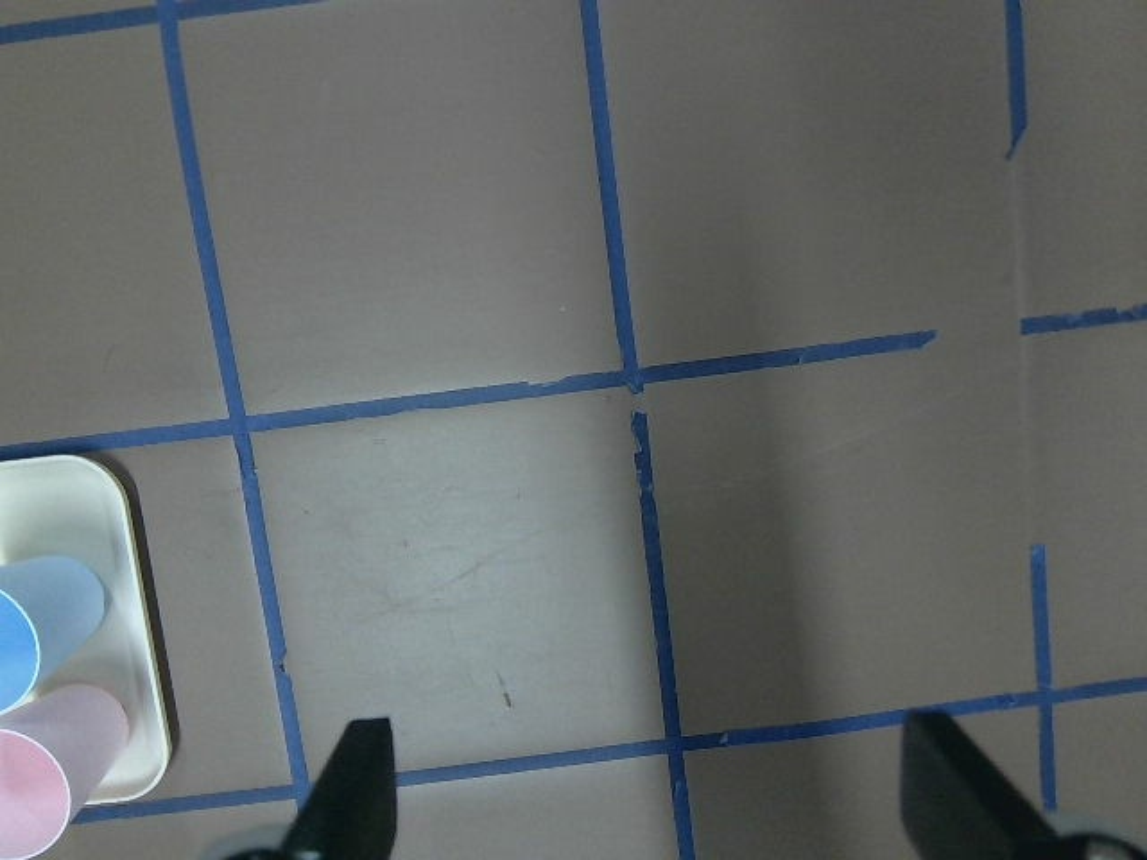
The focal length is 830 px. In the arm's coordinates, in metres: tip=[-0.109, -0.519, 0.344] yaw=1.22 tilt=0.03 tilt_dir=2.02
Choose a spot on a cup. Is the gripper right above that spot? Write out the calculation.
Cup: at (61, 742)
Where the gripper would land: (589, 476)
Error right in the picture ≈ -0.300 m
Error up in the picture ≈ -0.135 m
Picture right, in the arm's axes = (cos(yaw), sin(yaw)) = (cos(1.22), sin(1.22)) = (0.344, 0.939)
Picture up, in the arm's axes = (-sin(yaw), cos(yaw)) = (-0.939, 0.344)
Move = error right · picture right + error up · picture up = -0.300 · (0.344, 0.939) + (-0.135) · (-0.939, 0.344) = (0.024, -0.328) m
Goal = tip + move = (-0.109, -0.519) + (0.024, -0.328) = (-0.085, -0.847) m
Length of the move = √(0.024² + (-0.328)²) = 0.329 m
Lined up (within 0.02 m)? 0.329 ≥ 0.02, so no
